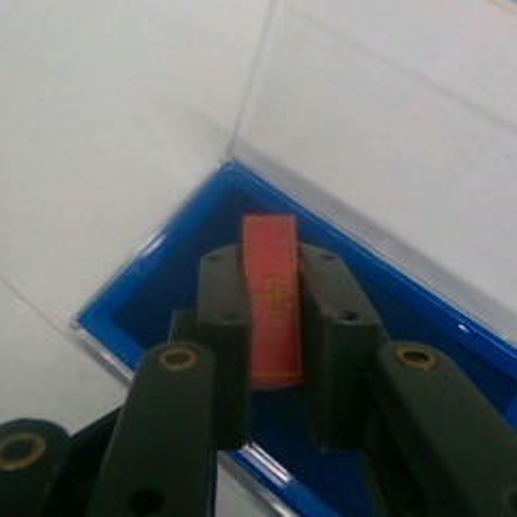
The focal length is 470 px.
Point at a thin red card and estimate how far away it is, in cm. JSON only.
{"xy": [272, 302], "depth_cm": 9.2}
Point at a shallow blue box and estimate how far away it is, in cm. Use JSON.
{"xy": [449, 324], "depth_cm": 15.3}
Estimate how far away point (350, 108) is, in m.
0.208
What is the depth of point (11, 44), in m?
0.228
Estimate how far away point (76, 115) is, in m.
0.210
